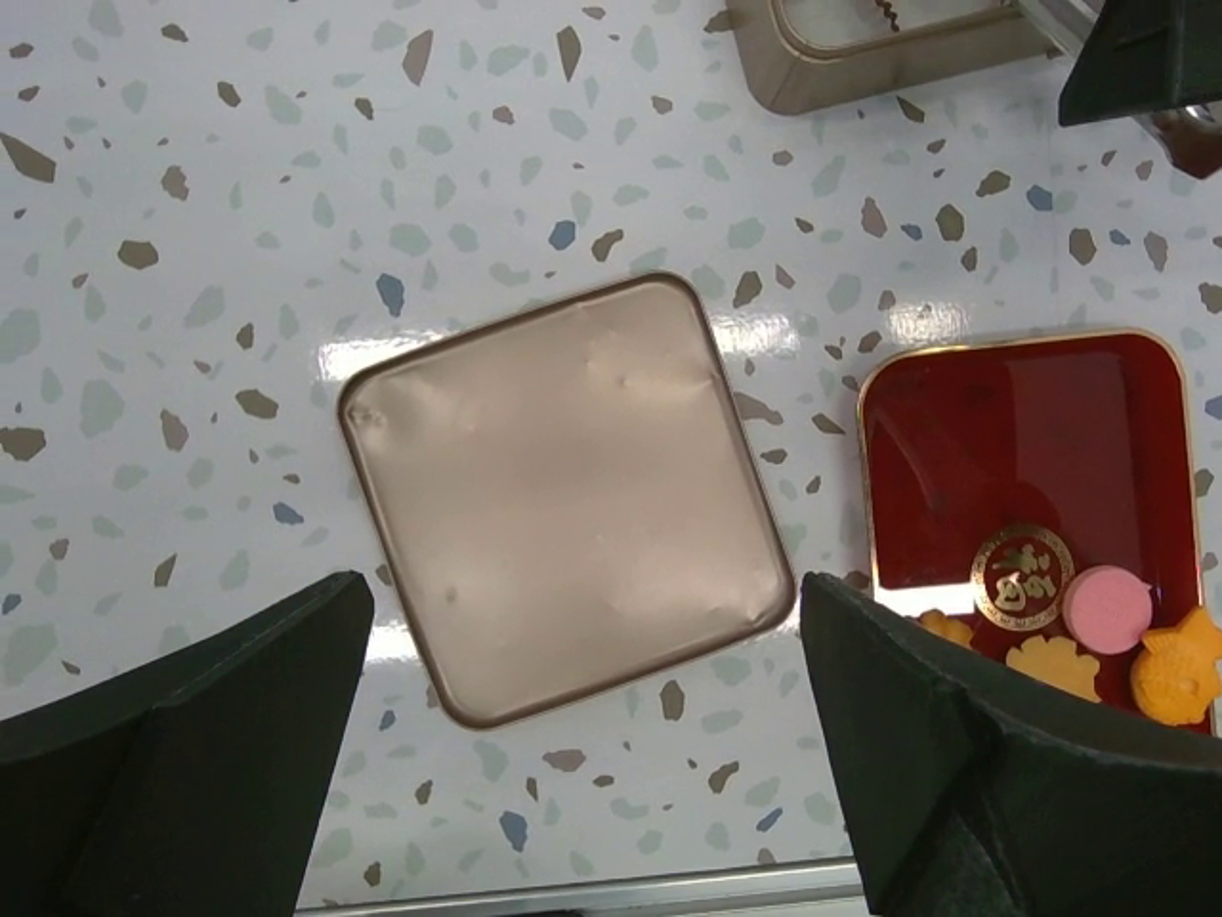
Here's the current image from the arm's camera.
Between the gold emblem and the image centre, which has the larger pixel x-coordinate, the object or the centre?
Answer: the object
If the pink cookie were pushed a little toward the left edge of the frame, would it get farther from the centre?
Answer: no
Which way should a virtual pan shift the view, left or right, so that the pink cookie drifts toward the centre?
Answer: right
